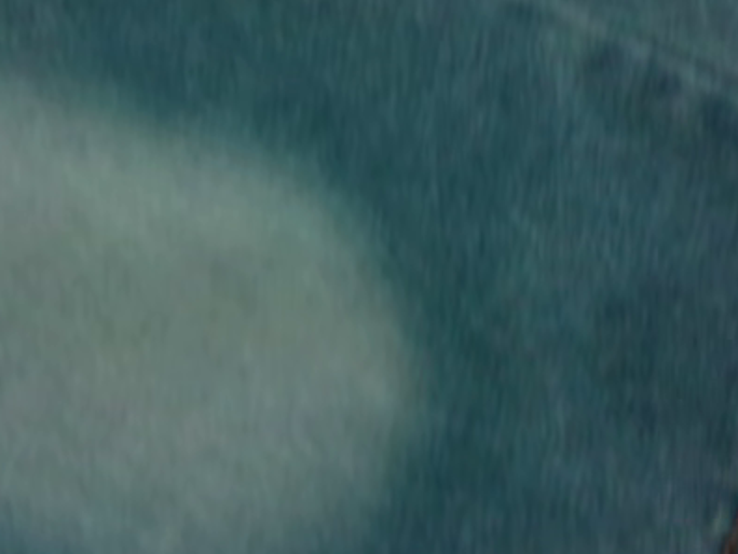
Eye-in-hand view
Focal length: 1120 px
1. Pixel (170, 314) — depth? Use metres. Use a full sentence.
From where the picture was taken, pixel (170, 314) is about 0.244 m away.
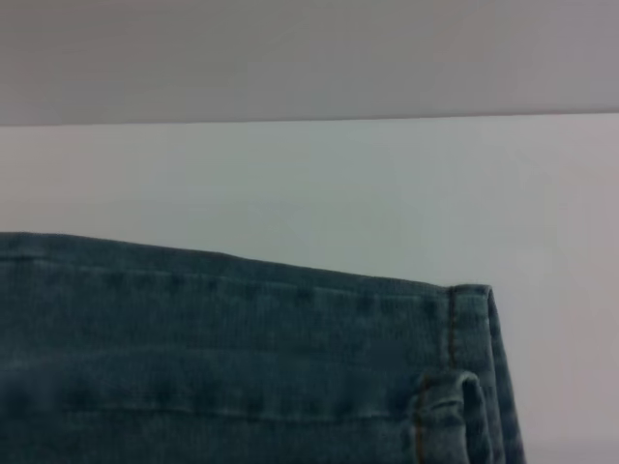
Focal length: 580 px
2. The stitched hem at pixel (468, 329) — depth? Use metres. Use a full sentence.
From where the picture was taken, the stitched hem at pixel (468, 329) is about 0.246 m away.
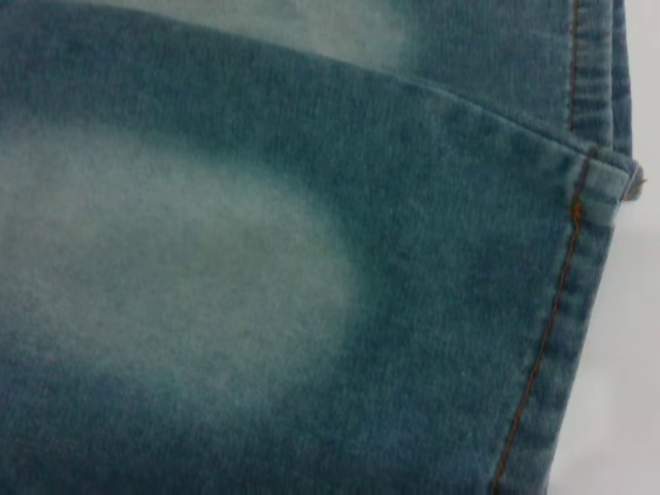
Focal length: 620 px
3. The stitched hem at pixel (562, 310) — depth? Use metres. Use a full sentence.
From where the picture was taken, the stitched hem at pixel (562, 310) is about 0.235 m away.
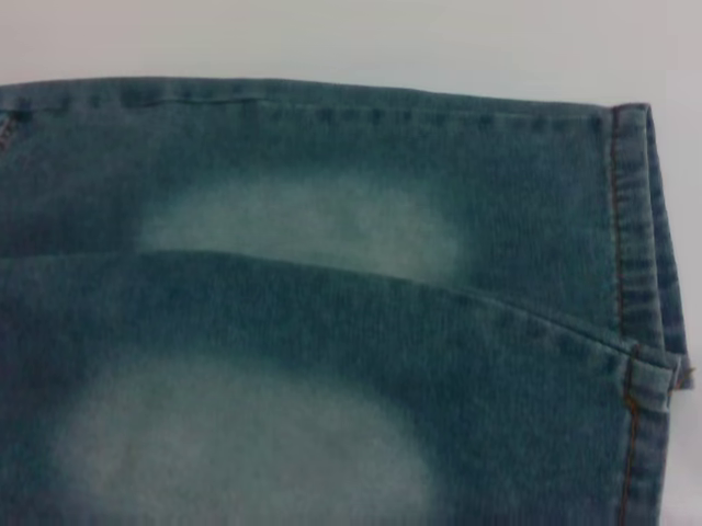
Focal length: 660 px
4. Pixel (234, 493) — depth? Use metres. Use a full sentence.
From where the picture was taken, pixel (234, 493) is about 0.283 m away.
